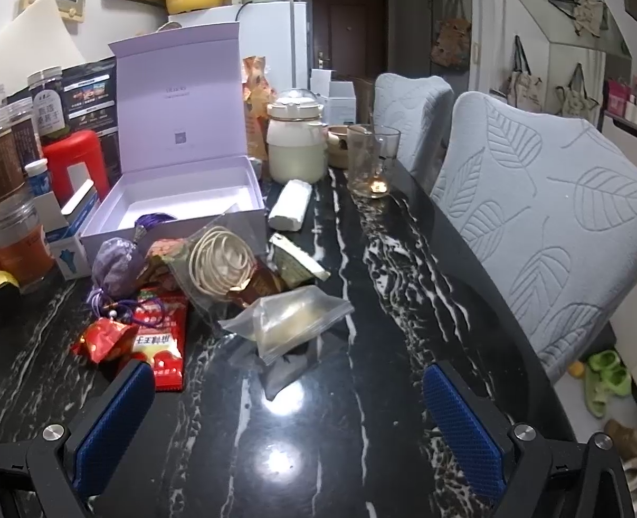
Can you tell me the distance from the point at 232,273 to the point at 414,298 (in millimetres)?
183

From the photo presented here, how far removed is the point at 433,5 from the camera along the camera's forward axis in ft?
7.54

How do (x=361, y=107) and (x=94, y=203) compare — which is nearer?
(x=94, y=203)

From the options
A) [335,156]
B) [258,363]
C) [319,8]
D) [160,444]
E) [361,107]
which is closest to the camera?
[160,444]

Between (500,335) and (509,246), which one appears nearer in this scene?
(500,335)

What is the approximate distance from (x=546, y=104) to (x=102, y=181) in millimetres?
2509

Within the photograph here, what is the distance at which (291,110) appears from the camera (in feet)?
1.54

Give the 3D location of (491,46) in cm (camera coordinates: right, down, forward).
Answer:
(109.4, -129.5, 147.9)

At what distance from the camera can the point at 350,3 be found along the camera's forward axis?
2.99 metres

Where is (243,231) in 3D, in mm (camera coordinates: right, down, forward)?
(-83, -30, 350)

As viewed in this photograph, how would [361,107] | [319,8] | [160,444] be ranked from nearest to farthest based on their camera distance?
[160,444]
[361,107]
[319,8]

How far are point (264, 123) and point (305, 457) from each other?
19.67 inches

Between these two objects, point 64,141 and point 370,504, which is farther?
point 64,141

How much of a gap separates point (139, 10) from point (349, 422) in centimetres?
130.3

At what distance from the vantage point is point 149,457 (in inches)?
6.73

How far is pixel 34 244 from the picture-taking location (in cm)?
28.4

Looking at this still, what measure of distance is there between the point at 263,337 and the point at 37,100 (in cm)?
45.8

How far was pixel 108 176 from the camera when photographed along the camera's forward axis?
47.4 cm

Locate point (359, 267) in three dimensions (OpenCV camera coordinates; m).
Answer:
(0.046, 0.010, 0.363)

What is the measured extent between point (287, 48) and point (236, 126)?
72.5 cm

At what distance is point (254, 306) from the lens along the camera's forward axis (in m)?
0.24

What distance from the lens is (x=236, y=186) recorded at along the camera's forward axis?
53.8cm

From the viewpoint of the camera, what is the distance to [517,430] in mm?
66
